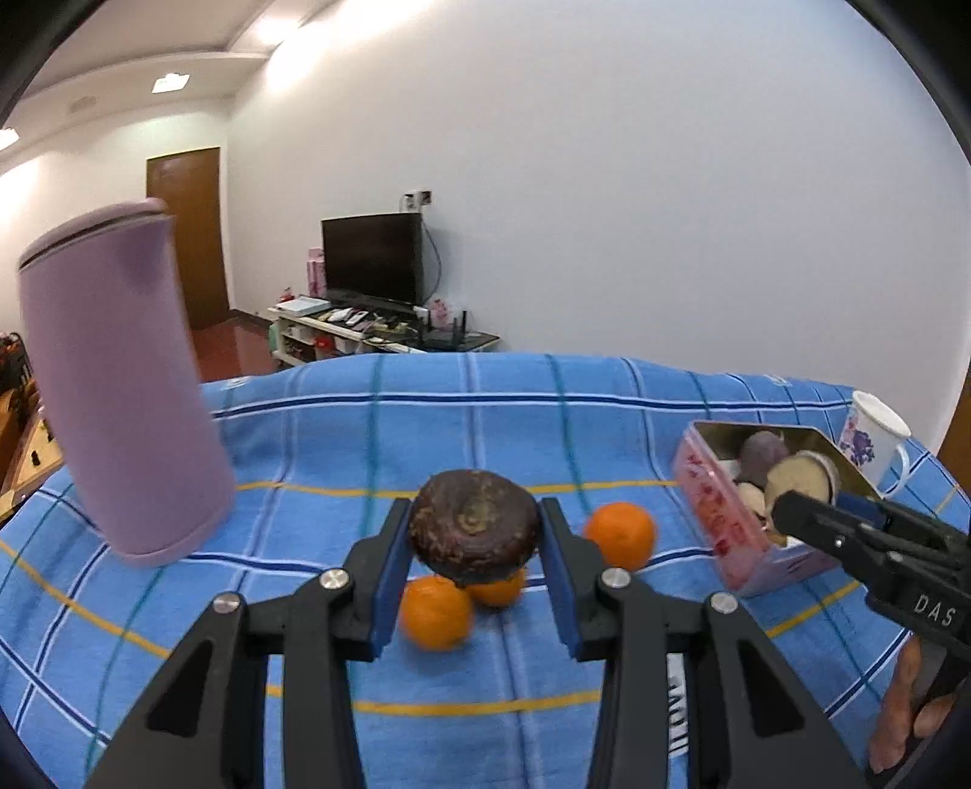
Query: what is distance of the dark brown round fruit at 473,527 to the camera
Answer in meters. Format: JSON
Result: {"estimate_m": 0.099}
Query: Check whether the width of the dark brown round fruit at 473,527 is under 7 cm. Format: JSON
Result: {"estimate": true}
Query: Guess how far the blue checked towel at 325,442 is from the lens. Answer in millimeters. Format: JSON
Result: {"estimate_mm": 284}
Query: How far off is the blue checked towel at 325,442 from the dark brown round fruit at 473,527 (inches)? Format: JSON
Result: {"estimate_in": 8.7}
